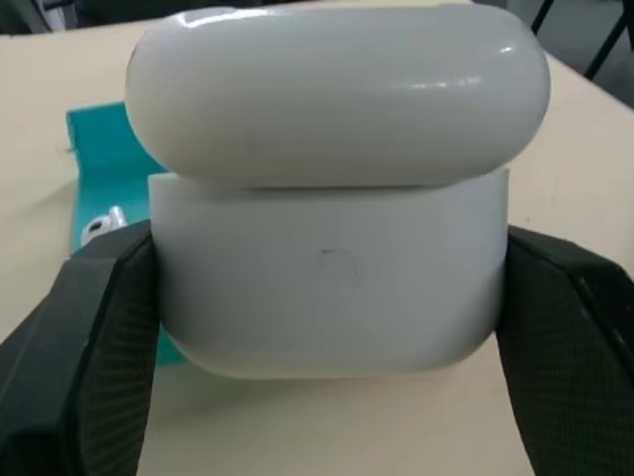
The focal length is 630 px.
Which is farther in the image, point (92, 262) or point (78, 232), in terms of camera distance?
point (78, 232)

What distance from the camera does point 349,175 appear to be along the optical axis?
8.0cm

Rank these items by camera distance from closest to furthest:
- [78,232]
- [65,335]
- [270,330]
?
[65,335] → [270,330] → [78,232]

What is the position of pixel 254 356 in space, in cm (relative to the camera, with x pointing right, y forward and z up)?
(-0.9, 8.9, -1.6)

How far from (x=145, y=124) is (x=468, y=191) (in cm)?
4.4

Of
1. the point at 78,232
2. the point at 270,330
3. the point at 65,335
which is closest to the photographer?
the point at 65,335

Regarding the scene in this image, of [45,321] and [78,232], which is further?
[78,232]

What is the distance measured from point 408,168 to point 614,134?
1.039 ft

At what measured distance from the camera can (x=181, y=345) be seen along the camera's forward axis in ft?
0.300

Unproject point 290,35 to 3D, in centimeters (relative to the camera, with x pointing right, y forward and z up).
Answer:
(-0.3, 7.6, 2.5)

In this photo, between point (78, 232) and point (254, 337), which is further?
point (78, 232)

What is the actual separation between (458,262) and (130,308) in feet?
0.143

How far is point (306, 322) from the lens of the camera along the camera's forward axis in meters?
0.087

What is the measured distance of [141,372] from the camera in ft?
0.269

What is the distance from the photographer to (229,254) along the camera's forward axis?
85 millimetres

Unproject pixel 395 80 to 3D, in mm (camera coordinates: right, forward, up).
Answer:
(9, 74, 19)

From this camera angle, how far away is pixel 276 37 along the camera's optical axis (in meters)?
0.076

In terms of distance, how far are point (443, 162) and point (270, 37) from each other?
0.027 metres

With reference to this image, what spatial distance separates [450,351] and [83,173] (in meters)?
0.270

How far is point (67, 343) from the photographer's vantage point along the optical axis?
0.065 m

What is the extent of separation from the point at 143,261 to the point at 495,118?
50 millimetres

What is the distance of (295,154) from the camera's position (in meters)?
0.077

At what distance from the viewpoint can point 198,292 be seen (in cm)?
8.8
